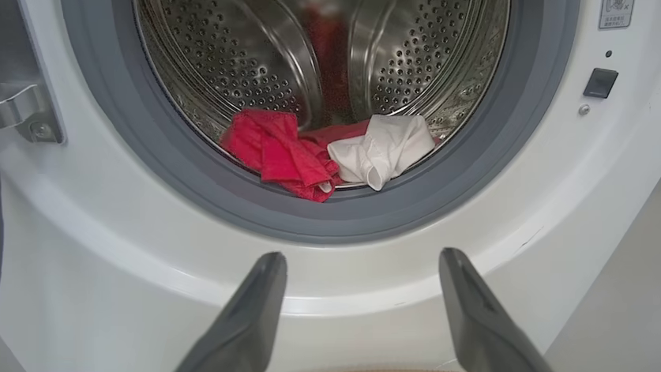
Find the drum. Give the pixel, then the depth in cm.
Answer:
[225,35], 54.3 cm

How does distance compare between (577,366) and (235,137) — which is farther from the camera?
(577,366)

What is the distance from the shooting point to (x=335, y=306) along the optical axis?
0.397 meters

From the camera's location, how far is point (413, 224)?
0.355m

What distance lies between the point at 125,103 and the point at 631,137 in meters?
0.382

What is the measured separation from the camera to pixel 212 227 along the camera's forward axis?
1.128 ft

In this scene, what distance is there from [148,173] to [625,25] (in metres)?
0.369

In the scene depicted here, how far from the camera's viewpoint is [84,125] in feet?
0.925

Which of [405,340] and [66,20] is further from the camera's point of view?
[405,340]

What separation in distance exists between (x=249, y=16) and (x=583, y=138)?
448 millimetres

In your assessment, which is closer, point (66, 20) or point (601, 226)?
point (66, 20)

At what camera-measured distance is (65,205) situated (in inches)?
12.41

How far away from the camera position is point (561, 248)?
0.357 m

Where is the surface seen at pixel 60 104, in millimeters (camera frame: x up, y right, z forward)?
(54, -179, 272)

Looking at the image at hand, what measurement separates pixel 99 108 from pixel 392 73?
419 mm

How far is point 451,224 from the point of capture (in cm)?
36.0

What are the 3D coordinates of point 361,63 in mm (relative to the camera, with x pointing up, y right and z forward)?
(184, 46, 583)

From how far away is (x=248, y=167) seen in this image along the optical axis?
0.396m
